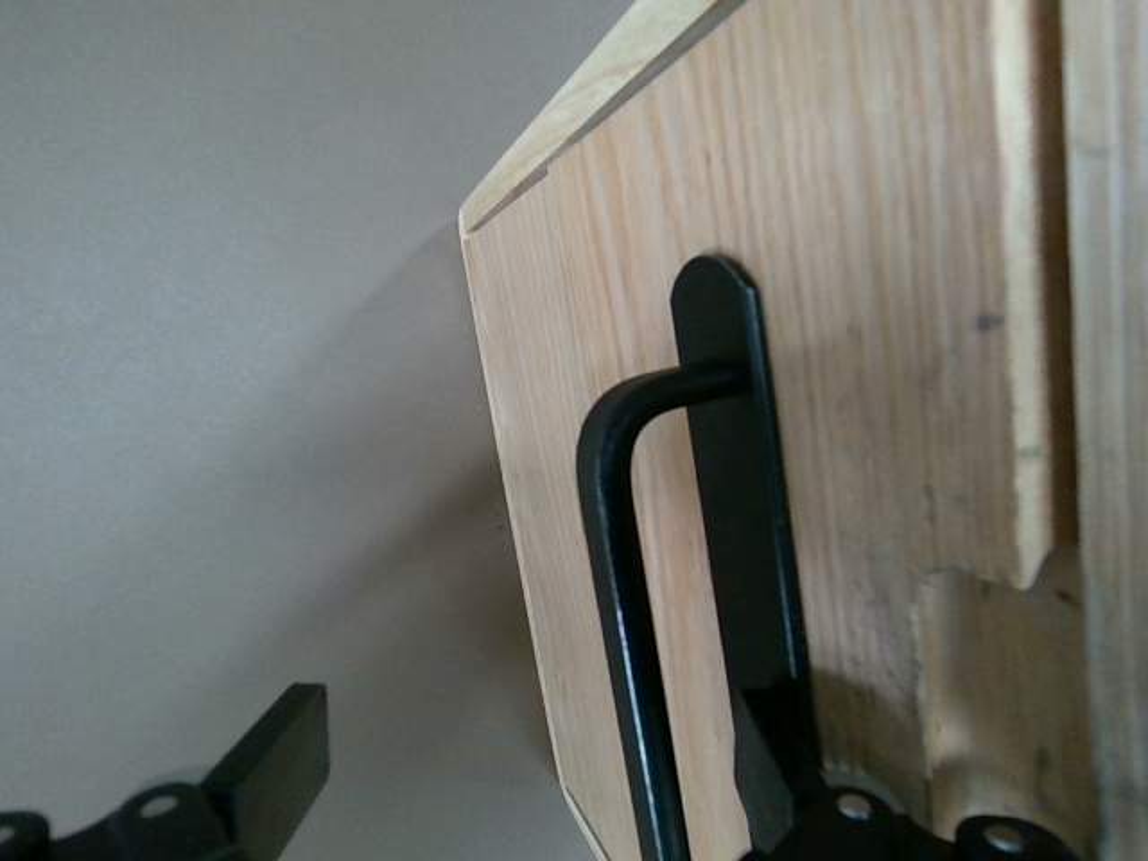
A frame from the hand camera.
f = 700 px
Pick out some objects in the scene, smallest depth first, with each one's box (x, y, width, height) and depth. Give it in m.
wooden cabinet: [461, 0, 687, 861]; 0.093 m
black metal handle: [578, 257, 242, 604]; 0.129 m

